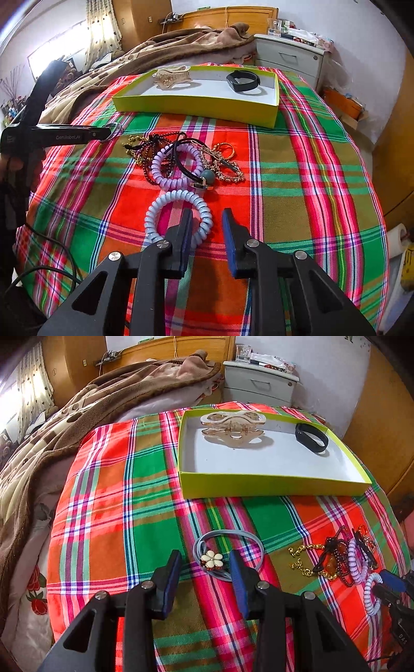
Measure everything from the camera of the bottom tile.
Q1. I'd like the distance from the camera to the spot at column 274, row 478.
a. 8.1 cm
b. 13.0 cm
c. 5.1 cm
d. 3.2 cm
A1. b.

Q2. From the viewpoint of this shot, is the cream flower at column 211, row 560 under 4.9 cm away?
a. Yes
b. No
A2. b.

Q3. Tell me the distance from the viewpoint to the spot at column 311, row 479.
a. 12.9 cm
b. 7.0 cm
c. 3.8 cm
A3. a.

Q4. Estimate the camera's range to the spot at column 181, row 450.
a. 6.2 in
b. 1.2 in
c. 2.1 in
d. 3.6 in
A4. a.

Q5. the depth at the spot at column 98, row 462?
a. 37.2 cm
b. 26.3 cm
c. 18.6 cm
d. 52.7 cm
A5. c.

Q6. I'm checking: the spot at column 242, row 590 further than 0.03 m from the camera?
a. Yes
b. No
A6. a.

